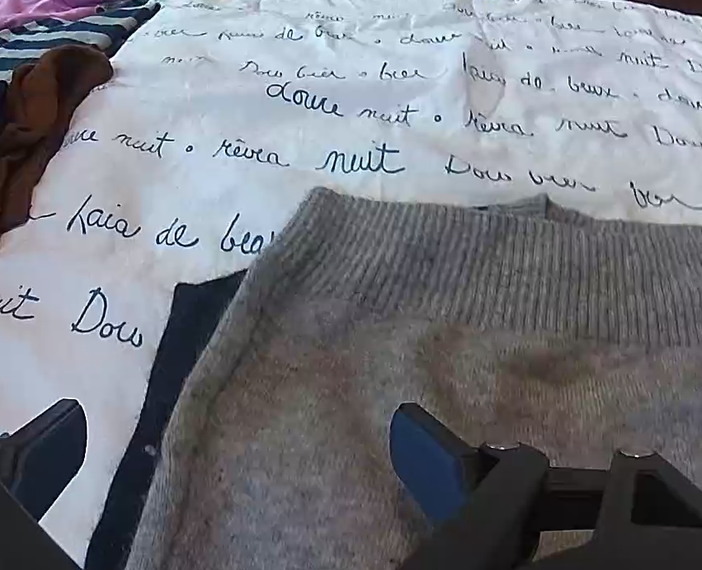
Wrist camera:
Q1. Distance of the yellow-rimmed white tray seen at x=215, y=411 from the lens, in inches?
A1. Can't see any yellow-rimmed white tray

Q2. Depth to the dark navy garment seen at x=164, y=374, please. In inches, please.
A2. 8.3 inches

Q3. How far is point x=573, y=353 from me, looking through this camera, in inches?
A3. 8.7 inches

